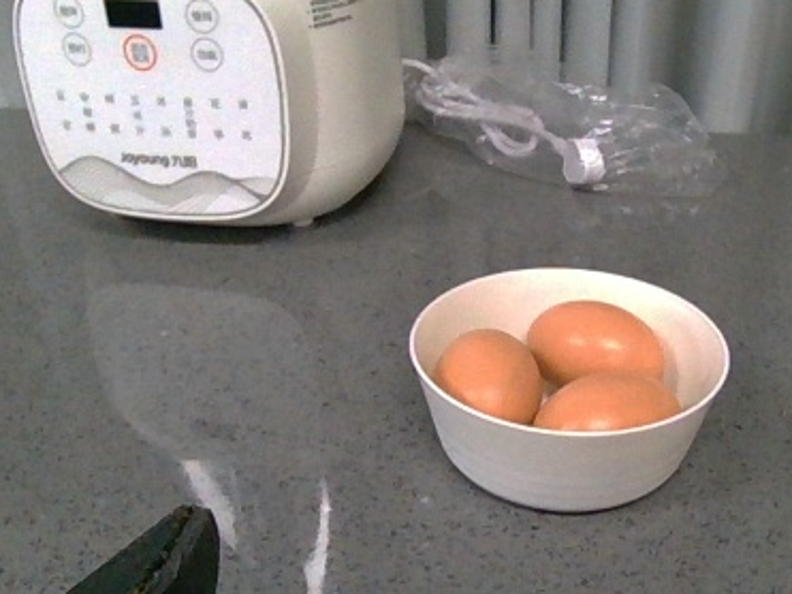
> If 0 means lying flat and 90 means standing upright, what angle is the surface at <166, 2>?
90°.
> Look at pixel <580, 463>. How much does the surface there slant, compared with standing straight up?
15°.
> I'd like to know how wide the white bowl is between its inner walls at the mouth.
11 centimeters.
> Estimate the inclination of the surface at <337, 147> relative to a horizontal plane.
87°.
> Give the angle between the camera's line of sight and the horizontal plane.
28°.
